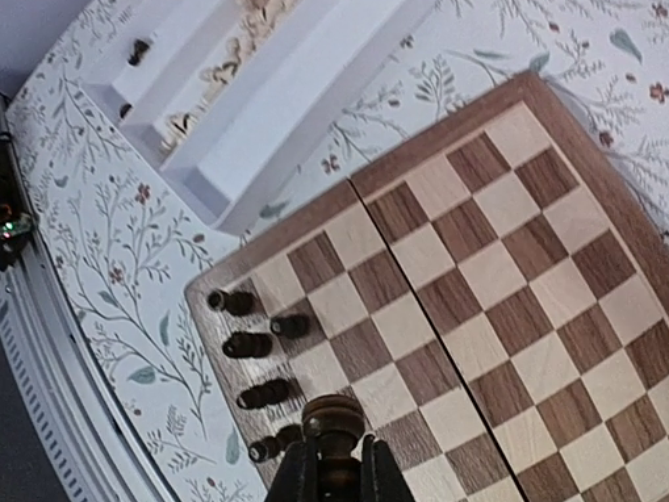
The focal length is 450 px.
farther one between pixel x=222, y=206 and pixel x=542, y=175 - pixel x=222, y=206
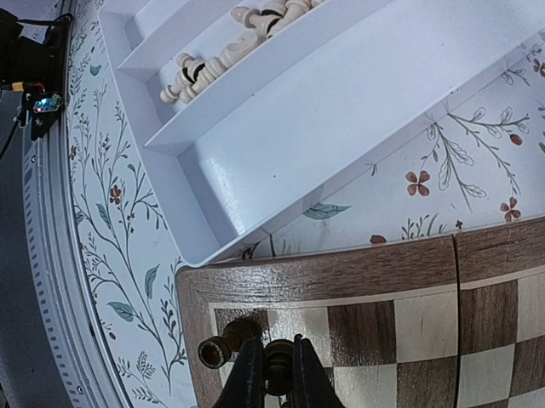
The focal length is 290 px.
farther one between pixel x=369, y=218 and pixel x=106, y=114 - pixel x=106, y=114
